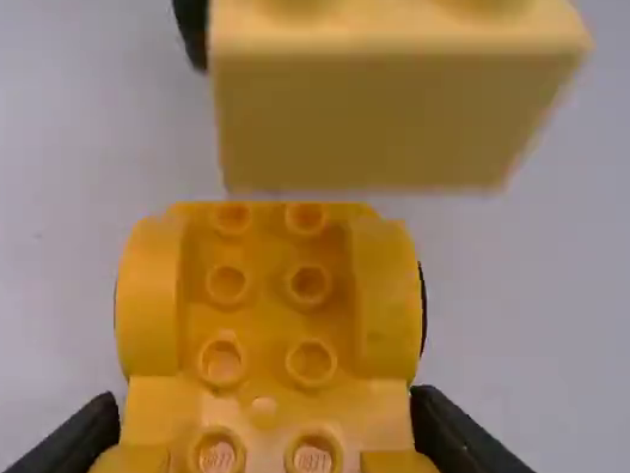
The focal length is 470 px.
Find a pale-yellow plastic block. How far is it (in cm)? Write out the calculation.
Location: (367, 71)
Edges: (210, 72), (572, 72)
Apparent span = 572 - 210 = 362 px
Actual span ≈ 3.2 cm
Distance from the camera = focal length × actual span / apparent span = 470 × 3.2 / 362 = 4.2 cm
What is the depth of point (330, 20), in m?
0.04
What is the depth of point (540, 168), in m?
0.14
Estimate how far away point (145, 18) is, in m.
0.19
